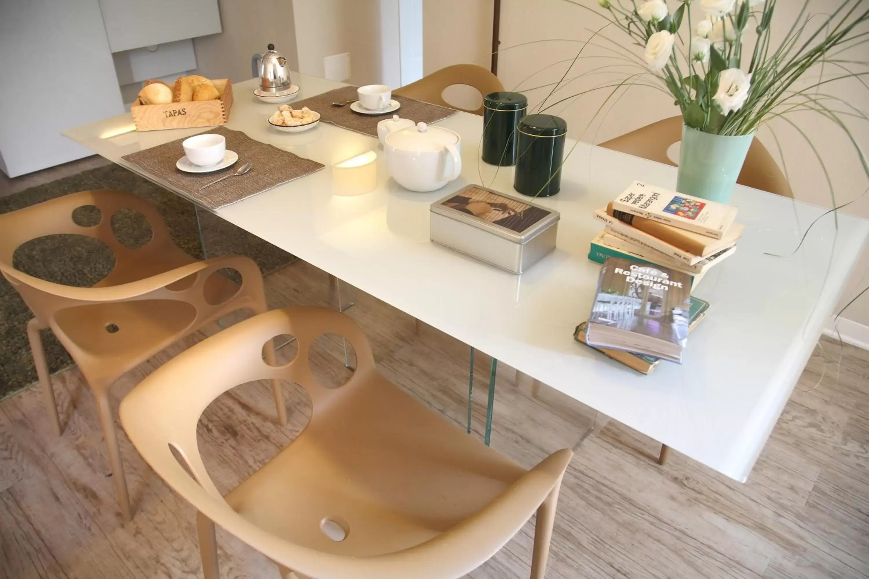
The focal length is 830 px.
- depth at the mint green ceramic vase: 1.51 m
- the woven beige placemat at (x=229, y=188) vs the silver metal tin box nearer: the silver metal tin box
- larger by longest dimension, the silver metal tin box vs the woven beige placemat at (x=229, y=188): the woven beige placemat
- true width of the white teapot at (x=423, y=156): 0.16 m
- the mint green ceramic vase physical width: 0.12 m
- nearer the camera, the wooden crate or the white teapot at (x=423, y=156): the white teapot
